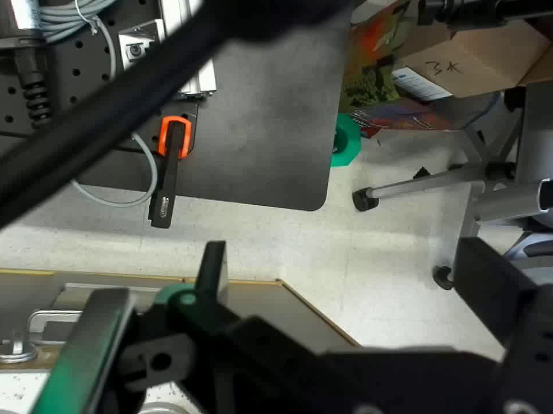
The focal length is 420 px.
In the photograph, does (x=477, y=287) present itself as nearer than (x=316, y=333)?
Yes

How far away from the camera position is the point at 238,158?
0.589 m

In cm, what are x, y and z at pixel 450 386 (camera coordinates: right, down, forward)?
(3.5, 3.6, 8.6)

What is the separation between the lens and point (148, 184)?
55.5 centimetres

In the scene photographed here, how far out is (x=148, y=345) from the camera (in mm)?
109

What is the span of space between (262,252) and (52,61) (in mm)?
844

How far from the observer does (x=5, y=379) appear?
1.718 ft

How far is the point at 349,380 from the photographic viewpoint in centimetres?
7.6

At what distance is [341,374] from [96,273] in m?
1.147

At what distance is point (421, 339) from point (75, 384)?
60.52 inches

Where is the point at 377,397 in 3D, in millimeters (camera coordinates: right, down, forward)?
(18, 33, 74)

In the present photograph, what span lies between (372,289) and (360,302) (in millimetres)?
58

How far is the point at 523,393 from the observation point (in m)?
0.073

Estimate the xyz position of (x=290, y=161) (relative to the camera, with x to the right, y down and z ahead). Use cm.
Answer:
(2.0, -6.5, 61.1)

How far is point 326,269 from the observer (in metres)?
1.327

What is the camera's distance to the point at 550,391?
0.074 meters

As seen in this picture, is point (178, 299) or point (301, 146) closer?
point (178, 299)

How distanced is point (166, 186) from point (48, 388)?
0.474 meters

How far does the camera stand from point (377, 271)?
4.549 feet

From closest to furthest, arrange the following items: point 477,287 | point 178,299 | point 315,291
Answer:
point 178,299 < point 477,287 < point 315,291

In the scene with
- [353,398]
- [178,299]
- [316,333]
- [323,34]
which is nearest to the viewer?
[353,398]

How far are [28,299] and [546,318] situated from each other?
84.0cm

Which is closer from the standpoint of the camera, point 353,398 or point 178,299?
point 353,398
